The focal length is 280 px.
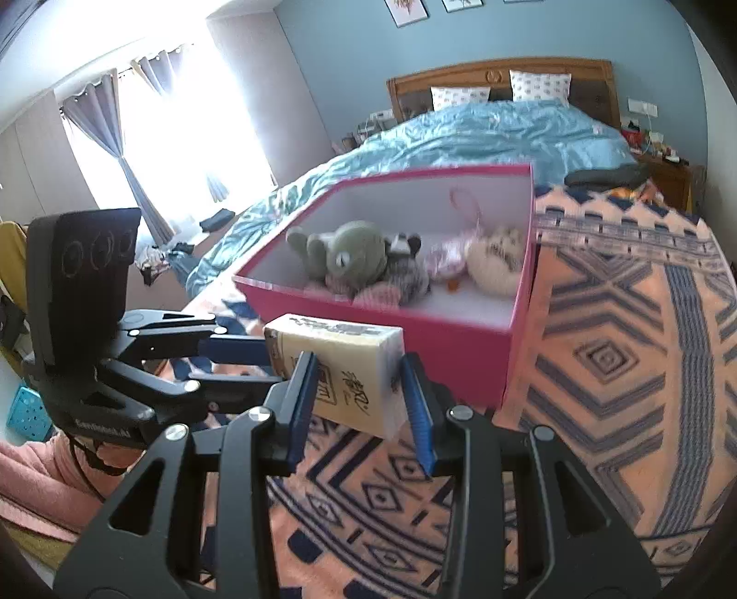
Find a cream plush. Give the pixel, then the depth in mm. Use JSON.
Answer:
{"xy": [498, 263], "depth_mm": 263}

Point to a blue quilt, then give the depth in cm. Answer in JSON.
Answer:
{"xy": [484, 134], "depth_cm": 93.2}

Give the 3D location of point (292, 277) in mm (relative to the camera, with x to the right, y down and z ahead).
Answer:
(-88, -16, 377)

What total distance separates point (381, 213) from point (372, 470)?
354mm

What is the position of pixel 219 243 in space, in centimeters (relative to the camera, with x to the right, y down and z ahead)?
(-60.6, -20.2, 113.7)

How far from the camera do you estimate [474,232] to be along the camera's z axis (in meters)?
0.329

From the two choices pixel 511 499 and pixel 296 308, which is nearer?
pixel 511 499

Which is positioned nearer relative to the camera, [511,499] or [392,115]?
[511,499]

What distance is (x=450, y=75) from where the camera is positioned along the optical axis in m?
1.518

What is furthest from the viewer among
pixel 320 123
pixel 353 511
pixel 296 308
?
pixel 320 123

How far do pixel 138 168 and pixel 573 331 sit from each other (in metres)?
2.654

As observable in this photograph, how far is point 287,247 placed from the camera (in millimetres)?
365

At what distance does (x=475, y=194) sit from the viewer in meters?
0.320

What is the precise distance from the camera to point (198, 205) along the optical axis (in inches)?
85.12

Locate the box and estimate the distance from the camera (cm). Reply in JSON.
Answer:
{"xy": [461, 337], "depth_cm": 15.2}

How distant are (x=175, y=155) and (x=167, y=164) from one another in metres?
0.101

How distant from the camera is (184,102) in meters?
1.701

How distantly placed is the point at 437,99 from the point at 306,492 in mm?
2144

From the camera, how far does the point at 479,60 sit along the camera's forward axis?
1.352 m

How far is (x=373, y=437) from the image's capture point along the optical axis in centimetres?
21.8
